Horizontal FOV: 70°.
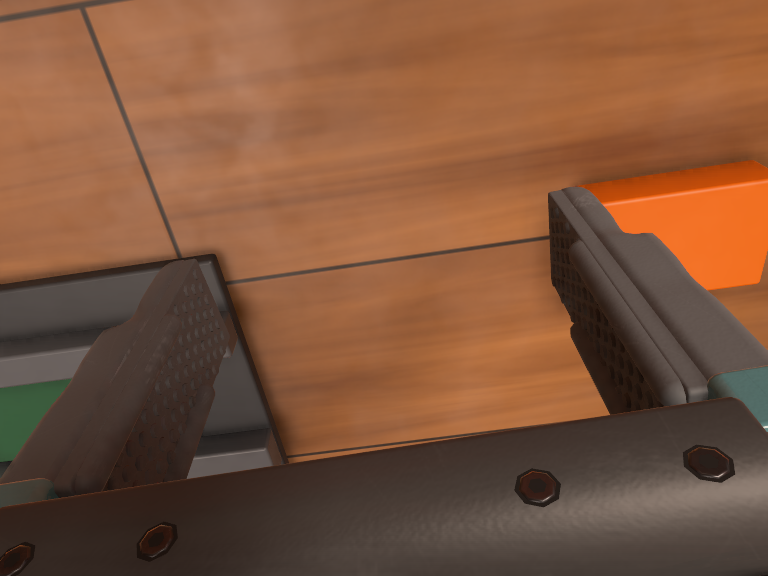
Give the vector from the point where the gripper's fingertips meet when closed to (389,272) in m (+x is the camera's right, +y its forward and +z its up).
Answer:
(0.005, 0.146, 0.003)

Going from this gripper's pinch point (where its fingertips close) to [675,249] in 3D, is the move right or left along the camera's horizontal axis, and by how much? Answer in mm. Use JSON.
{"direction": "right", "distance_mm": 143}

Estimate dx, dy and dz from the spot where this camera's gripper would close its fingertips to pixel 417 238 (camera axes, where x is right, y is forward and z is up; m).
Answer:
(0.020, 0.135, 0.021)

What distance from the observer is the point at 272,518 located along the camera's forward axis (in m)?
0.062

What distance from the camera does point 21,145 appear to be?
0.258m

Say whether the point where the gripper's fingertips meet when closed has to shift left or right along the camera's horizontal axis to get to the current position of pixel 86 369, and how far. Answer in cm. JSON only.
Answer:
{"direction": "left", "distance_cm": 5.9}

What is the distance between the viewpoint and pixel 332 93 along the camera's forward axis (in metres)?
0.249

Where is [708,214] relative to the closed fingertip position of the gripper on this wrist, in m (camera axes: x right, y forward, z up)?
(0.154, 0.104, 0.029)

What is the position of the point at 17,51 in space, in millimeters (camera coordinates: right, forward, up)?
(-158, 236, 102)

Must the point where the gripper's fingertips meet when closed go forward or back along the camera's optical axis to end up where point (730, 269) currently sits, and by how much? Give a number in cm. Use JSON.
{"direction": "forward", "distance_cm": 12.0}

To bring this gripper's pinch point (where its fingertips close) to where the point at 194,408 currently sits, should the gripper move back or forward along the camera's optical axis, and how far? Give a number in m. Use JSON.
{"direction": "back", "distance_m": 0.022}

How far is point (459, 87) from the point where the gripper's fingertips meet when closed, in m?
0.133

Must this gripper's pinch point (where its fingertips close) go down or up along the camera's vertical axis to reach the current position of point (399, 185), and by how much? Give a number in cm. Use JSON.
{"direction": "up", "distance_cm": 4.6}

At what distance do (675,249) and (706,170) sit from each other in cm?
4.1

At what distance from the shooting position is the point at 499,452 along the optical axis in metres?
0.064

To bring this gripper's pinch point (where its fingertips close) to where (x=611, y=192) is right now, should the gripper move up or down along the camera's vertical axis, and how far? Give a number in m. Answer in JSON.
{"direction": "up", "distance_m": 0.040}

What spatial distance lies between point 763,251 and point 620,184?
3.05 inches

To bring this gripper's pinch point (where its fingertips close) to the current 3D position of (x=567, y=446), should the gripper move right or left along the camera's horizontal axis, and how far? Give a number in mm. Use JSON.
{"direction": "right", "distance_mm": 23}

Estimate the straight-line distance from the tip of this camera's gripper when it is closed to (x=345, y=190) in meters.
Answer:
0.129

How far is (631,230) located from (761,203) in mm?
59
